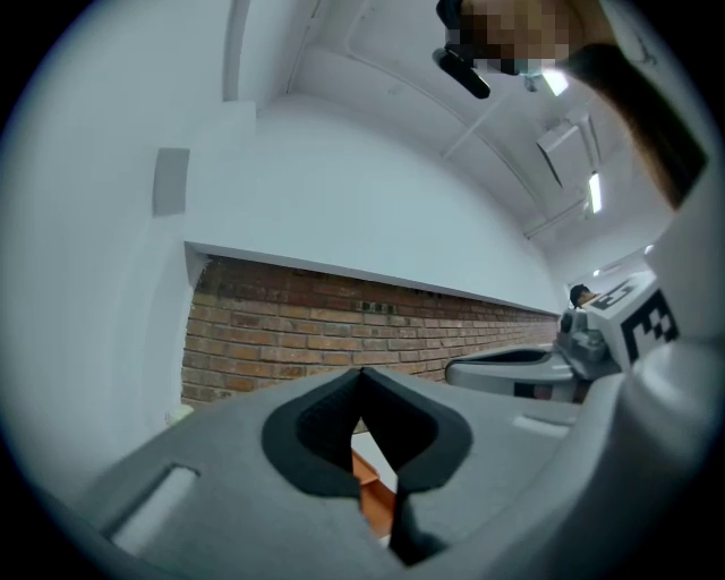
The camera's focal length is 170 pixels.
In this image, the depth of the spot at pixel [295, 279] is roughly 69.9 cm.
Looking through the camera, the spot at pixel [451, 237] is about 103.7 cm away.
The camera is separated from the spot at pixel [333, 344] by 67.9 cm.
The z-distance from the camera to the spot at pixel [466, 313] is 109.1 cm.
Checking the spot at pixel [420, 325] against the spot at pixel [305, 220], the farther from the camera turns out to be the spot at pixel [420, 325].
The distance from the spot at pixel [451, 237] to the spot at pixel [466, 313] is 53.8 cm.
The z-distance from the camera to the spot at pixel [351, 335] is 72.3 cm.
